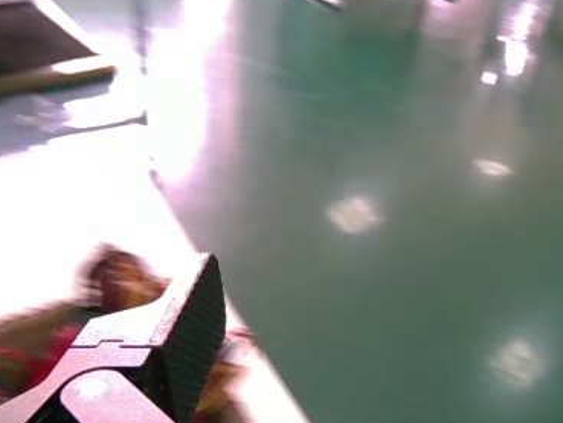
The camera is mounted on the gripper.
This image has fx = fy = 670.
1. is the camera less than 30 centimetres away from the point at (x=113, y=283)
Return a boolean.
false
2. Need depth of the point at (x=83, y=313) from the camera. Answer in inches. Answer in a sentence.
The point at (x=83, y=313) has a depth from the camera of 18.2 inches.
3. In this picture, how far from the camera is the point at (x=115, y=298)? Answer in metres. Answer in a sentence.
The point at (x=115, y=298) appears at a camera distance of 0.447 metres.
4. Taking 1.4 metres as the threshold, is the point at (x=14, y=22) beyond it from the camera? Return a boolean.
true
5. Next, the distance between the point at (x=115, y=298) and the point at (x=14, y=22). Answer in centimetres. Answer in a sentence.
Between the point at (x=115, y=298) and the point at (x=14, y=22), the distance is 159.3 centimetres.
